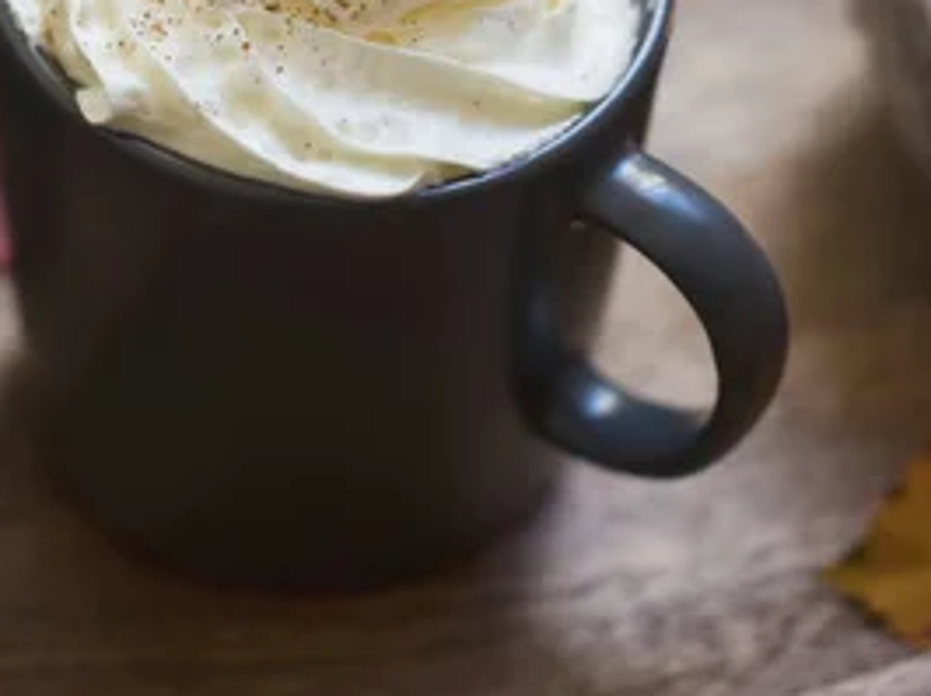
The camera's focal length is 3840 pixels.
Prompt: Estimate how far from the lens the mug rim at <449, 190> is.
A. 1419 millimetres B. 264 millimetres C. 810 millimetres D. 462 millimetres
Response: D

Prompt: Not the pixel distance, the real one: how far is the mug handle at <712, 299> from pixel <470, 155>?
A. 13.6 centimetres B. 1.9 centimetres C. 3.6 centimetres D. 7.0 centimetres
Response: C

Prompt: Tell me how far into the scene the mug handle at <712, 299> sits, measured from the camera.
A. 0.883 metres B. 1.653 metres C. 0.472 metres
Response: C

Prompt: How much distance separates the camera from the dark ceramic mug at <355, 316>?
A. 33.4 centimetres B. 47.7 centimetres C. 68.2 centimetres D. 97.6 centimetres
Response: B

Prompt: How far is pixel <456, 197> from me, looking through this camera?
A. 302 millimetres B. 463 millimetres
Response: B

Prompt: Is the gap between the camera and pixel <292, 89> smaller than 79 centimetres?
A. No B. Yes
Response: B

